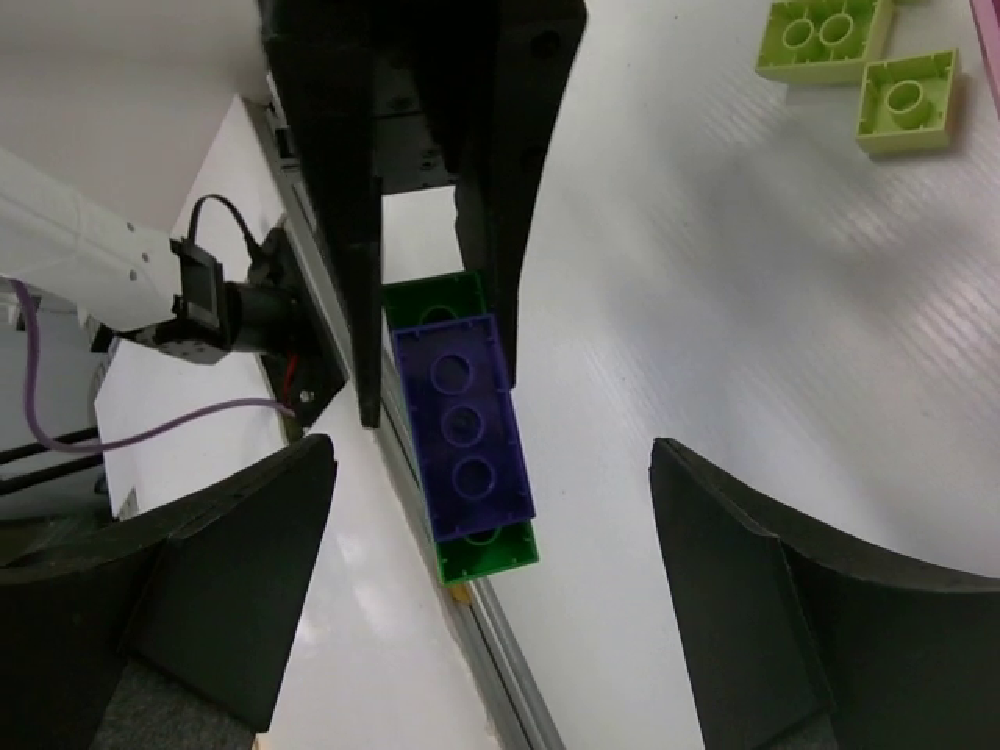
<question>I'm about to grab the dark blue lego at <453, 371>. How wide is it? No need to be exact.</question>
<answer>30 millimetres</answer>
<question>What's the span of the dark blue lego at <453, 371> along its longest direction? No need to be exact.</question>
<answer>63 millimetres</answer>
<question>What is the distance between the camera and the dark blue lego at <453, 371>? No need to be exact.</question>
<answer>186 millimetres</answer>
